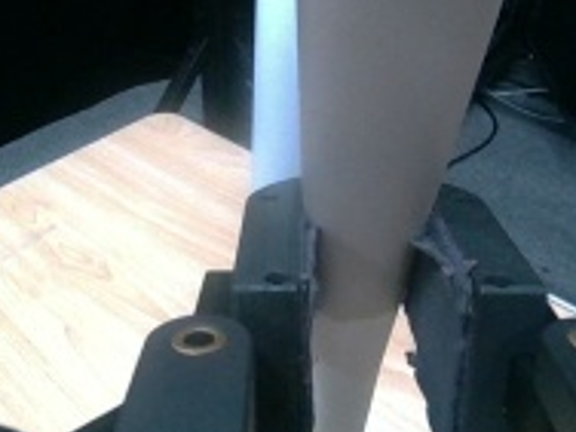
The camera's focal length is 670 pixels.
Question: How far is pixel (231, 62) from me, looking through this camera? No need to be exact. Reply in plain English.
Answer: It's roughly 1.6 m from the lens.

Question: Using depth, how far is pixel (500, 93) from pixel (356, 323)? No need to be exact. Reply in plain English.
Answer: roughly 2.1 m

Question: what is the distance from camera to pixel (22, 157) minus the distance to pixel (301, 335)
No need to be exact. Reply in plain English.
Answer: Approximately 1.6 m.

